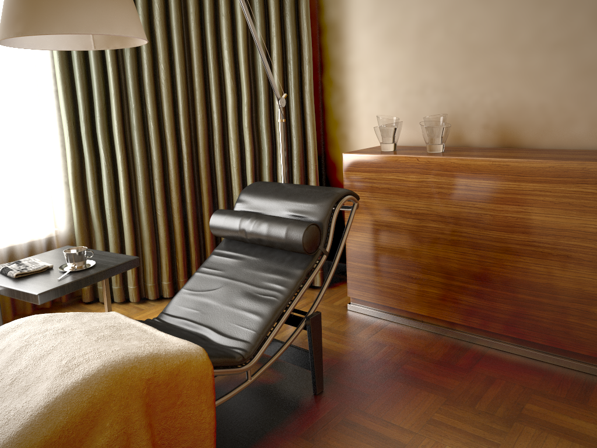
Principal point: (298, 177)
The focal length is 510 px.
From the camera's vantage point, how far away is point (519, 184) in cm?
221

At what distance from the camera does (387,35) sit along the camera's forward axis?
2.99 meters

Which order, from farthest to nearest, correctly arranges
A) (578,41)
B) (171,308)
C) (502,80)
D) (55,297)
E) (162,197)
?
(162,197)
(502,80)
(578,41)
(171,308)
(55,297)

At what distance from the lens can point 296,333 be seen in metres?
2.01

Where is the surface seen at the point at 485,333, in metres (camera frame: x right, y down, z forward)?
(0.89, 0.74, 2.44)

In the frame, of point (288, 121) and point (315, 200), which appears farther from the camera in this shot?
point (288, 121)

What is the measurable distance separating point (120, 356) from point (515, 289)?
1.69 m

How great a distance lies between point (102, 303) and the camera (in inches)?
126

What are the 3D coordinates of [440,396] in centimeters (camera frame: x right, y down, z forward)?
(56, 87, 205)

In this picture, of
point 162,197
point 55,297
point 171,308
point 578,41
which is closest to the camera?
point 55,297

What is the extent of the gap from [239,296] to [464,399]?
3.20ft

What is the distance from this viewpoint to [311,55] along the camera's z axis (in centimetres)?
310

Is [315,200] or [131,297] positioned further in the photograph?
[131,297]

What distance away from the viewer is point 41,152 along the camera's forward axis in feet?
9.95

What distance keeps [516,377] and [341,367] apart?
0.74 m

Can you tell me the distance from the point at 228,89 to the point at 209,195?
66cm

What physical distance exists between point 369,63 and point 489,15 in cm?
73

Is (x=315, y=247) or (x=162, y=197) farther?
(x=162, y=197)

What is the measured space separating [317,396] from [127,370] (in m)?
0.93

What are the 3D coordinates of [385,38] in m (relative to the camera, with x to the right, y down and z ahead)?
(0.50, -0.81, 3.00)

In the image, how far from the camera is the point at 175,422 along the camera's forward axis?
5.04ft

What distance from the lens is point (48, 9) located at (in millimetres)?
1461

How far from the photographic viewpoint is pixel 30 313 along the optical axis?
2993 mm
